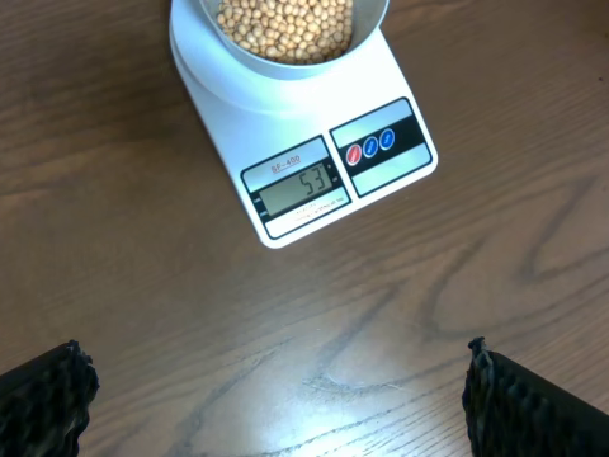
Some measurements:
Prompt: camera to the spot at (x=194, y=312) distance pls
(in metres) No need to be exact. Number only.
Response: 0.30

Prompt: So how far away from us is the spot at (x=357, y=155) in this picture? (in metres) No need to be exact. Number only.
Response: 0.31

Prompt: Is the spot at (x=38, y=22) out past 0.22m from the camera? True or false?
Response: True.

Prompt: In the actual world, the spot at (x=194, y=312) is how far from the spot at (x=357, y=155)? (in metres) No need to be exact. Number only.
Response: 0.17

